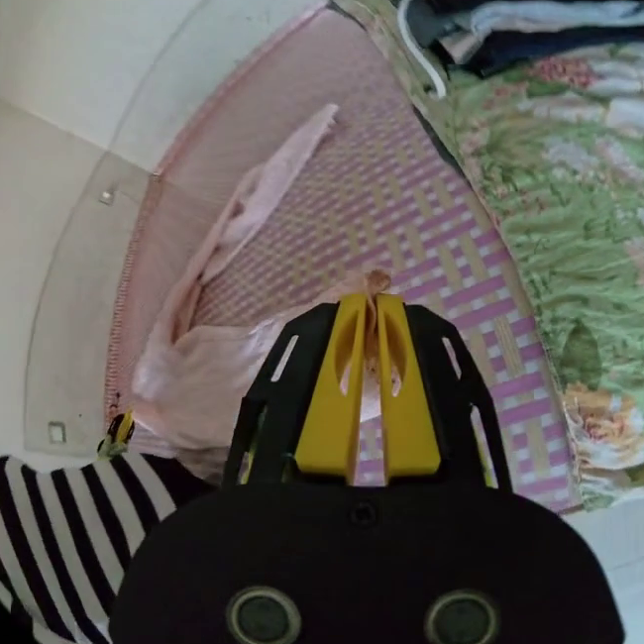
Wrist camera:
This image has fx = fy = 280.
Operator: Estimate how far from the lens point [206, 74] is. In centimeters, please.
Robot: 120.3 cm.
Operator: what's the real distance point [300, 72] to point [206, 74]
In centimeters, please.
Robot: 98.6 cm.
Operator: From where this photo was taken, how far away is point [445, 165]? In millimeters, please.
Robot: 321 mm.
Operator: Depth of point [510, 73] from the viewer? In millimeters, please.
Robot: 218 mm.
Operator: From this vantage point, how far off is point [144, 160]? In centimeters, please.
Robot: 174.9 cm.
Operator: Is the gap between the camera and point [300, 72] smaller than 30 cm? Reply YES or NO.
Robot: NO.
